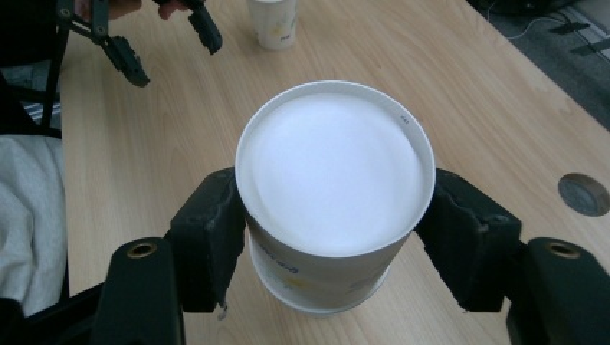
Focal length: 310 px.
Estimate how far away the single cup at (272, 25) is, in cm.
39.9
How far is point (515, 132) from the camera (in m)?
0.363
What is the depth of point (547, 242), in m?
0.066
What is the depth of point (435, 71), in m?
0.411
